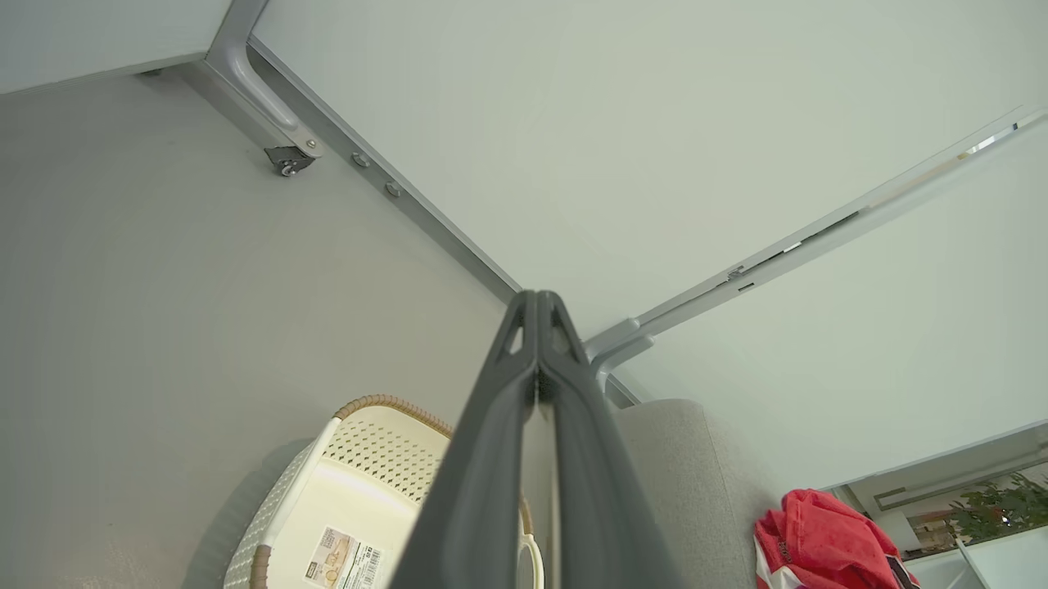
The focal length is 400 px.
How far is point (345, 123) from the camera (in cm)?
74.8
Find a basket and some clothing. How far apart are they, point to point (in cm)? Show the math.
Basket: pixel (361, 458), depth ≈ 49.8 cm
Clothing: pixel (819, 532), depth ≈ 49.8 cm
Difference across the image ≈ 59.2 cm
Depth difference = 49.8 - 49.8 = 0.0 cm
Total distance = sqrt(difference across the image^2 + depth difference^2) = sqrt(59.2^2 + 0.0^2) = 59.2 cm
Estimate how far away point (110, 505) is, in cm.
33.9
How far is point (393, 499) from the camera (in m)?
0.530
